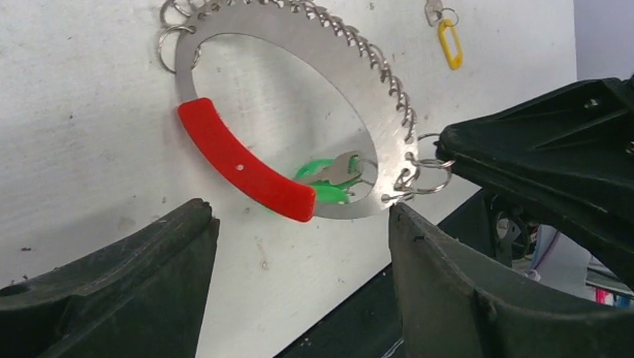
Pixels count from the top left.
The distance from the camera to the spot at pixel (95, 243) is 196 millimetres.
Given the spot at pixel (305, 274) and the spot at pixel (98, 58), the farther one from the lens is the spot at pixel (305, 274).
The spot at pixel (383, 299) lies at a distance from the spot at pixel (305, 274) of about 93 millimetres.
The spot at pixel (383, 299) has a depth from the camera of 354 millimetres.
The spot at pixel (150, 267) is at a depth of 94 millimetres.
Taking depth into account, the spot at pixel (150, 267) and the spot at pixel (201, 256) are 40 millimetres apart.
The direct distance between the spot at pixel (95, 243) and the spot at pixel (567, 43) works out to 665 millimetres.
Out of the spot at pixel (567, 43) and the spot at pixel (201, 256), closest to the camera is the spot at pixel (201, 256).
